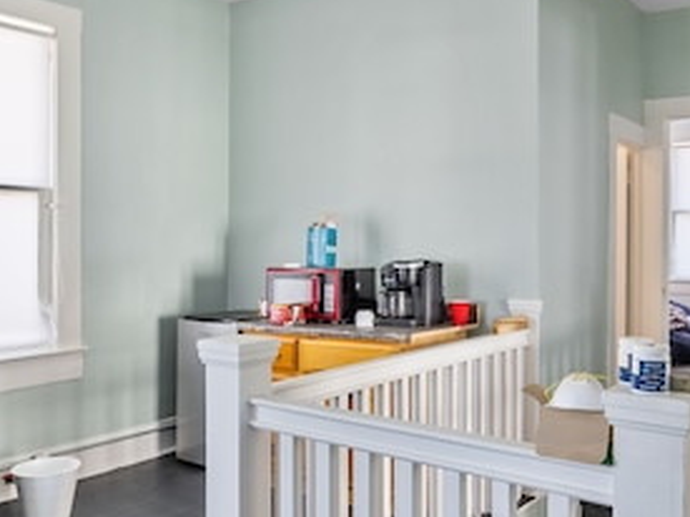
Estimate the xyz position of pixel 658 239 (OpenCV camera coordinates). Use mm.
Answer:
(2122, -124, 5035)

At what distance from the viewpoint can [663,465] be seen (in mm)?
1341

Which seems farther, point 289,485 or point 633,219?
point 633,219

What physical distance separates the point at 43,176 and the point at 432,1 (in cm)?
218

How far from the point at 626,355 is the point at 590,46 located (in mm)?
3174

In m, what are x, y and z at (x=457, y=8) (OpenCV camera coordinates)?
(0.57, -1.26, 3.82)

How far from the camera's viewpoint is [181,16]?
14.8 feet

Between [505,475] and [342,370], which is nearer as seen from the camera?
[505,475]

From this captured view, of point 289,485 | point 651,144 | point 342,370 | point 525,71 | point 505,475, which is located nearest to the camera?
point 505,475

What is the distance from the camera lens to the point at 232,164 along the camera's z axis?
4.76m

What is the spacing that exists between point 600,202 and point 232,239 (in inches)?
88.4

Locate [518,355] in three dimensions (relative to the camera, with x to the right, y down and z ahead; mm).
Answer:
(818, 456, 3508)

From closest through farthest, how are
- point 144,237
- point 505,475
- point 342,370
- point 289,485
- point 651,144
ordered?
1. point 505,475
2. point 289,485
3. point 342,370
4. point 144,237
5. point 651,144

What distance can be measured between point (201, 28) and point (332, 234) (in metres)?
1.57

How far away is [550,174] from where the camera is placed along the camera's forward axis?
147 inches

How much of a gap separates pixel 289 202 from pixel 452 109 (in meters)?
1.16

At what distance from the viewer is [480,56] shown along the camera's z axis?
3.74 metres

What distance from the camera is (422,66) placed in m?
3.94

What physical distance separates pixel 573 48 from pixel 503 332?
1.61 metres

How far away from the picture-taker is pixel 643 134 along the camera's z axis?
4978mm

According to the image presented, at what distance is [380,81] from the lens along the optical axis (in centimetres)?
411

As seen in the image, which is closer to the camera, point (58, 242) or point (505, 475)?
point (505, 475)

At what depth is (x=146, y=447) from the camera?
4.23 m
